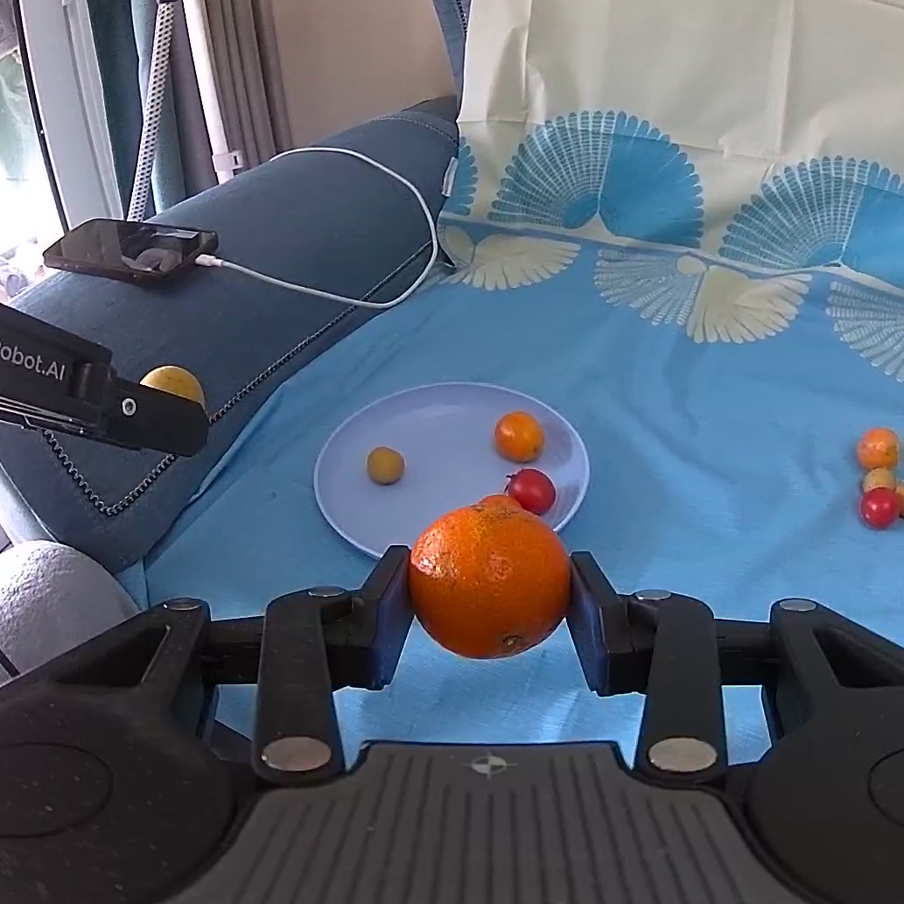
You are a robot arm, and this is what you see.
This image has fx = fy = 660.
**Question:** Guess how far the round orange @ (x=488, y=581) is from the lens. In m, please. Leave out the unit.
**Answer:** 0.113

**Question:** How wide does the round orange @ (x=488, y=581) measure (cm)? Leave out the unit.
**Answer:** 3.0

